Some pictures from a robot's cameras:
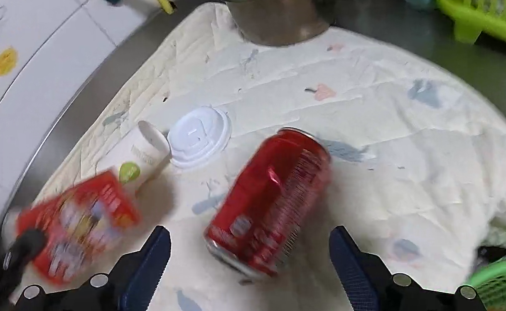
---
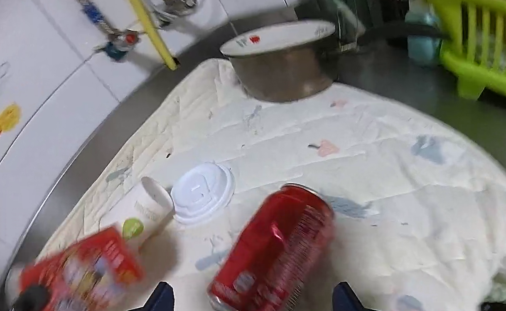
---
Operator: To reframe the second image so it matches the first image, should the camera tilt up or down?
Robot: down
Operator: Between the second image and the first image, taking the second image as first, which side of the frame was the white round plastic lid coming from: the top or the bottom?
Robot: the bottom
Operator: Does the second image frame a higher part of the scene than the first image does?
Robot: yes
